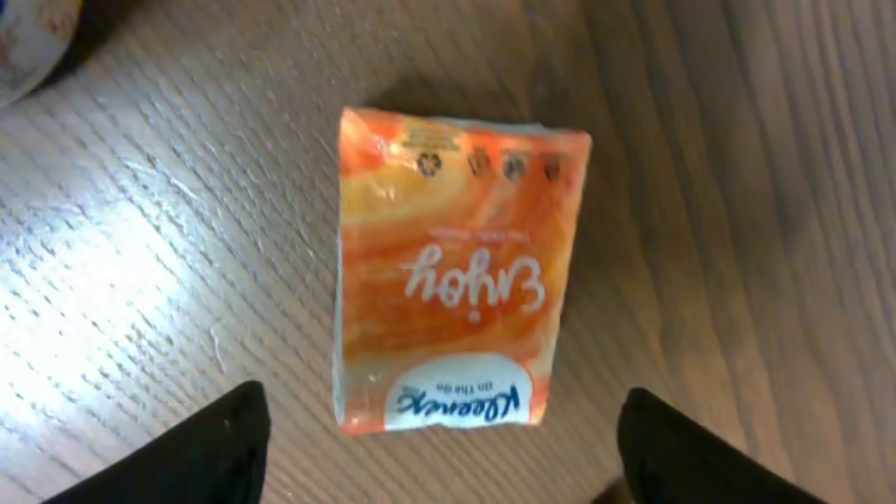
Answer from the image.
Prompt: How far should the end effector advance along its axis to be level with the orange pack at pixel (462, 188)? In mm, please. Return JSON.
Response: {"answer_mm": 16}

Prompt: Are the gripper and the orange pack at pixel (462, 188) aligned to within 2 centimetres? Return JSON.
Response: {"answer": false}

